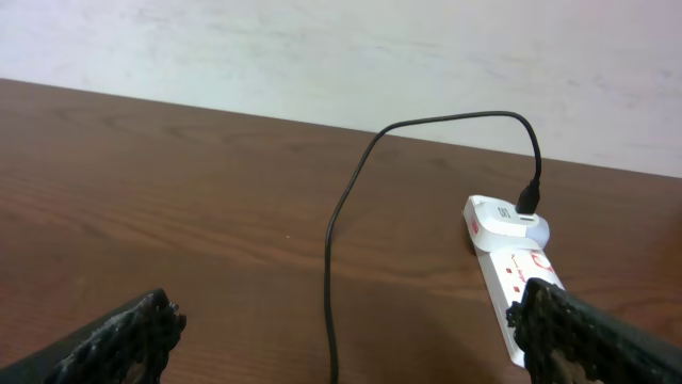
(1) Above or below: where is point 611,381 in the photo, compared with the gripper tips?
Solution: In the photo, point 611,381 is below the gripper tips.
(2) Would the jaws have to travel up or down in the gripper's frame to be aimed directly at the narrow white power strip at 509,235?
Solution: Move the gripper down.
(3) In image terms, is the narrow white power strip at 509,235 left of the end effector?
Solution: nope
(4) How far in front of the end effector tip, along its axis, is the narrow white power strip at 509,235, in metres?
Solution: That'd be 0.208 metres.
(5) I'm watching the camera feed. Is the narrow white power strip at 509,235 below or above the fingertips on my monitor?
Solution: The narrow white power strip at 509,235 appears above the fingertips in the image.
